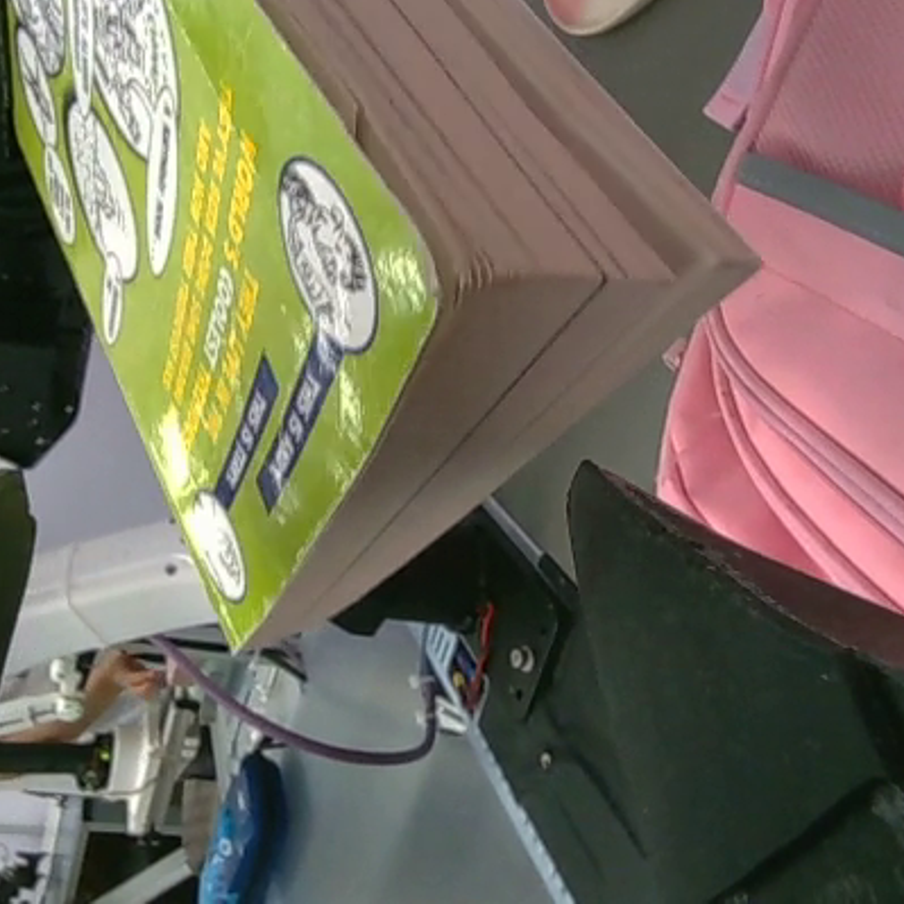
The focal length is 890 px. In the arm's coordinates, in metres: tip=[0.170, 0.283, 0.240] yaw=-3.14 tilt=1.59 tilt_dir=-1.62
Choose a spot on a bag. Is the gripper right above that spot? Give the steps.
Bag: at (857, 433)
Where the gripper would land: (303, 488)
Offset right in the picture ≈ 0.002 m
Offset up in the picture ≈ 0.047 m
Picture right, in the arm's axes = (cos(yaw), sin(yaw)) = (cos(-3.14), sin(-3.14)) = (-1.000, -0.002)
Picture up, in the arm's axes = (-sin(yaw), cos(yaw)) = (0.002, -1.000)
Move = offset right × picture right + offset up × picture up = 0.002 × (-1.000, -0.002) + 0.047 × (0.002, -1.000) = (-0.002, -0.047) m
Goal = tip + move = (0.170, 0.283) + (-0.002, -0.047) = (0.168, 0.236) m
Distance to move = √((-0.002)² + (-0.047)²) = 0.047 m
Lined up (within 0.02 m)? 0.047 ≥ 0.02, so no
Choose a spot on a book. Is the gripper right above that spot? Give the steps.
Book: at (374, 245)
Where the gripper would land: (303, 488)
Offset right in the picture ≈ 0.065 m
Offset up in the picture ≈ -0.017 m (measured parallel to the ground, though from here the point appears above the landing spot)
Picture right, in the arm's axes = (cos(yaw), sin(yaw)) = (cos(-3.14), sin(-3.14)) = (-1.000, -0.002)
Picture up, in the arm's axes = (-sin(yaw), cos(yaw)) = (0.002, -1.000)
Move = offset right × picture right + offset up × picture up = 0.065 × (-1.000, -0.002) + (-0.017) × (0.002, -1.000) = (-0.065, 0.017) m
Goal = tip + move = (0.170, 0.283) + (-0.065, 0.017) = (0.105, 0.300) m
Distance to move = √((-0.065)² + 0.017²) = 0.067 m
Lined up (within 0.02 m)? 0.067 ≥ 0.02, so no
